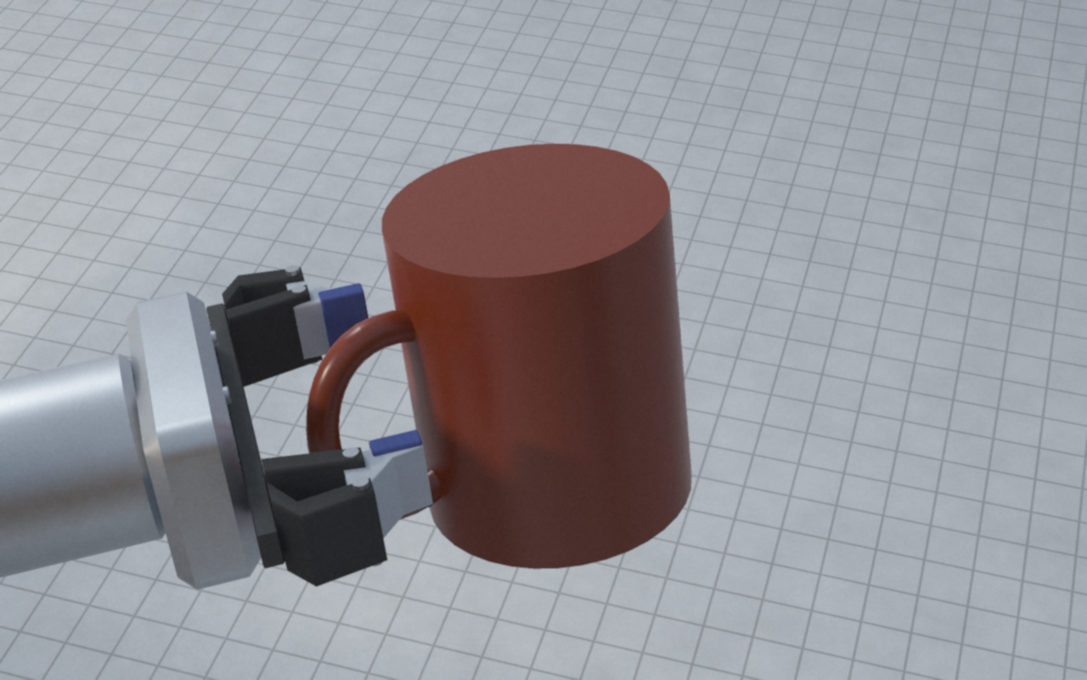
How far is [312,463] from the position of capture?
1.615ft

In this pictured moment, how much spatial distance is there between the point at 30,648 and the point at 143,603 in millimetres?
116

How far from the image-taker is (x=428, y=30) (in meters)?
2.587

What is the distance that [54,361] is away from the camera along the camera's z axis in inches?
80.97

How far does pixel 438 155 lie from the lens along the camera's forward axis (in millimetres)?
2358

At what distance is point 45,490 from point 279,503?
0.072 m

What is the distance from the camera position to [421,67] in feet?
8.249

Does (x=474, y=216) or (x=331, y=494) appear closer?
(x=331, y=494)

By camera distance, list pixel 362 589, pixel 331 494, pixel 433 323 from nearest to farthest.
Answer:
1. pixel 331 494
2. pixel 433 323
3. pixel 362 589

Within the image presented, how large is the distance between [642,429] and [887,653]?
4.203ft

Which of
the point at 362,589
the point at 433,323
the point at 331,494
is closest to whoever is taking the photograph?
the point at 331,494

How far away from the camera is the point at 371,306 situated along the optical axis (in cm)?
213.0

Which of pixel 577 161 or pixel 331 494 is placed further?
pixel 577 161

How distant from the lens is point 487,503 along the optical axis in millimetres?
537

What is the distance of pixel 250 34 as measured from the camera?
257.8cm

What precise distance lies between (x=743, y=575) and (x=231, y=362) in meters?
1.315

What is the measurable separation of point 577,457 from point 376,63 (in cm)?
205.7

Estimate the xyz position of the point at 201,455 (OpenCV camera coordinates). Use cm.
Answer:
(-9.3, 3.1, 48.9)

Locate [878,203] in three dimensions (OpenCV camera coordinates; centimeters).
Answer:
(42.5, -17.3, 228.1)

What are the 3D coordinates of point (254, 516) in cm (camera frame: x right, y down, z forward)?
(-7.8, 4.8, 48.7)

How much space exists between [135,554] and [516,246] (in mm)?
1414

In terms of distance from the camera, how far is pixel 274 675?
1723 mm
